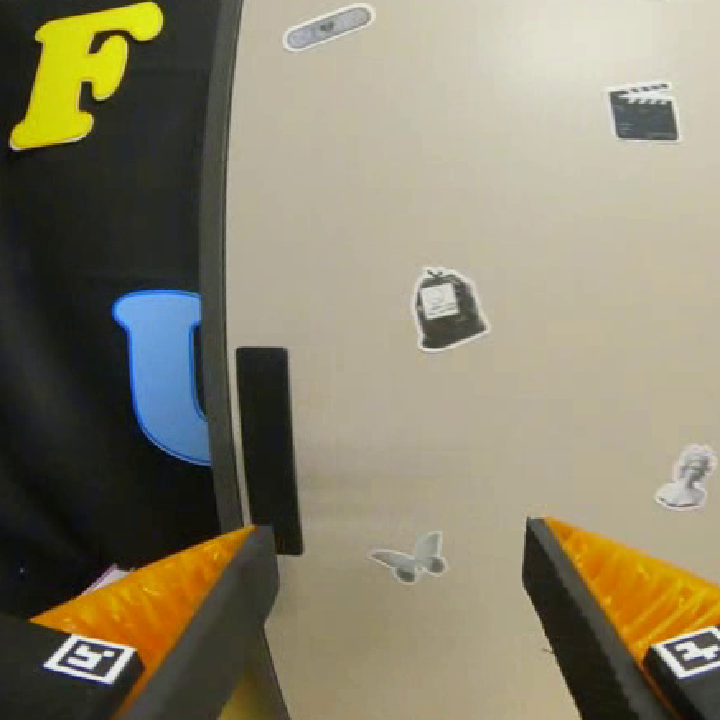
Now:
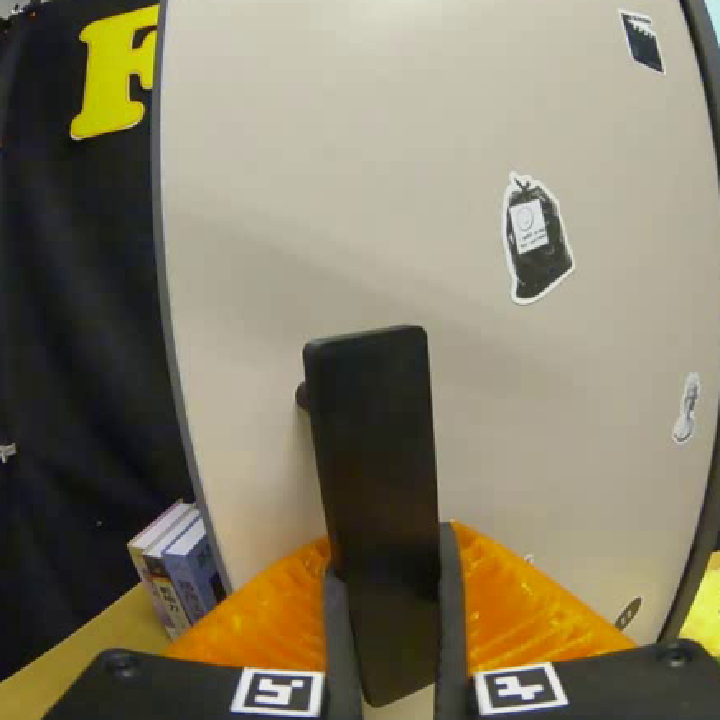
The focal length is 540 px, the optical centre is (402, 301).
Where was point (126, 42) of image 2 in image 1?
[82, 45]
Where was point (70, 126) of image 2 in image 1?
[11, 134]
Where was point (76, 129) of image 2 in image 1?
[17, 138]
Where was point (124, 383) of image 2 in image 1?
[45, 421]
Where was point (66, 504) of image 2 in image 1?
out of view
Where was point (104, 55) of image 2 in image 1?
[57, 58]
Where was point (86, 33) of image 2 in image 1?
[42, 33]
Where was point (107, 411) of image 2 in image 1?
[27, 449]
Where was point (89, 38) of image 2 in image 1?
[45, 39]
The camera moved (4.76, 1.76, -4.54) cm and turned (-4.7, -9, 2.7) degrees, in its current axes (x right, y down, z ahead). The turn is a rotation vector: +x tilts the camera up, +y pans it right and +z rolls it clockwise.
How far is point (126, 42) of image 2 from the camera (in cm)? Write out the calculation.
In image 1: (82, 45)
Lens distortion: too large to triangulate
Depth ≈ 80.8 cm
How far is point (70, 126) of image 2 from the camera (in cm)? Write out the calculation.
In image 1: (11, 134)
Lens distortion: too large to triangulate
Depth ≈ 83.6 cm
